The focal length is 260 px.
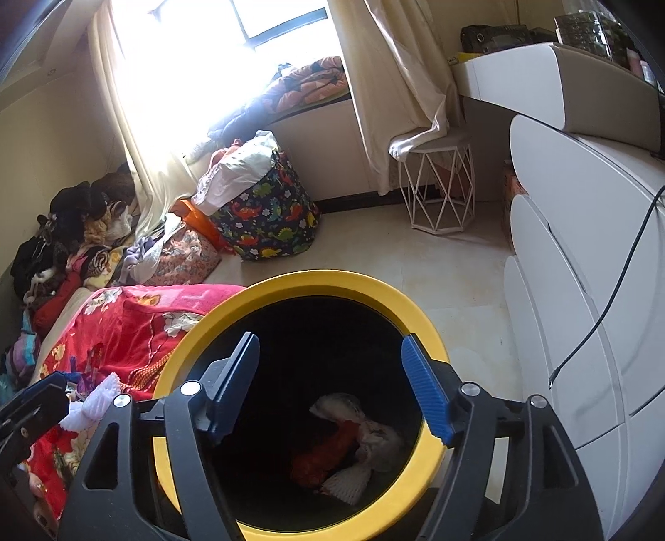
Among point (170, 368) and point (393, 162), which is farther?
point (393, 162)

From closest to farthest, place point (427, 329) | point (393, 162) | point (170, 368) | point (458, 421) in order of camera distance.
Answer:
point (458, 421) < point (427, 329) < point (170, 368) < point (393, 162)

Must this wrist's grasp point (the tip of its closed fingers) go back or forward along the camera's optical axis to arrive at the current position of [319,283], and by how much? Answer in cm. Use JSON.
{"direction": "forward", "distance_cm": 13.6}

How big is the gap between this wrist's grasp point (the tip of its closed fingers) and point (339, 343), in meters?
0.169

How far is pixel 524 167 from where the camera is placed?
1.306 feet

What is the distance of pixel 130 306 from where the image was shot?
1.132 ft

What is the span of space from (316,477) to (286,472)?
4.7 centimetres

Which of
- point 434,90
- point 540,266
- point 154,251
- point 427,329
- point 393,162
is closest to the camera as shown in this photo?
point 427,329

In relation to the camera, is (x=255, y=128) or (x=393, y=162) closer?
(x=393, y=162)

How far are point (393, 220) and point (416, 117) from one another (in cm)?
54.1

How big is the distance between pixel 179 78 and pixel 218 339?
2.326m

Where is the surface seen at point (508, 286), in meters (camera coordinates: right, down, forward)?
(0.537, 0.042, 0.638)

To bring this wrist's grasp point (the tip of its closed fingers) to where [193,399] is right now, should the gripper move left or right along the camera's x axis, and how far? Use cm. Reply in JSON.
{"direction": "left", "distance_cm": 4.5}

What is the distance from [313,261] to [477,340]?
82.8 cm

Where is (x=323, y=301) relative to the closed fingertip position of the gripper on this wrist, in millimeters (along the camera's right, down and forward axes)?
(-9, -6, 141)

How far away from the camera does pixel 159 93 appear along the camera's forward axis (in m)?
1.286

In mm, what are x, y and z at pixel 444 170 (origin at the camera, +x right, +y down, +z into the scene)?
(503, -454, 990)

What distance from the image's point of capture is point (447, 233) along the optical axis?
41.98 inches

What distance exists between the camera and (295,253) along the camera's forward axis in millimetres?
1311

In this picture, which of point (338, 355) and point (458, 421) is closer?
point (458, 421)

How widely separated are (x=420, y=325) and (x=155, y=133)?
197.4 cm

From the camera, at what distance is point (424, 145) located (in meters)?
0.834

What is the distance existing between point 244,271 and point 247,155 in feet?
2.090

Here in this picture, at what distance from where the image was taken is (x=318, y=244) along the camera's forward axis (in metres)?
1.337

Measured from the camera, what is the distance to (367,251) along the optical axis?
1.169m

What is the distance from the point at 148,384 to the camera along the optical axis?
0.241m

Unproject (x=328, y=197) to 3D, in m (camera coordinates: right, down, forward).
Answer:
(-0.017, -0.448, 1.470)
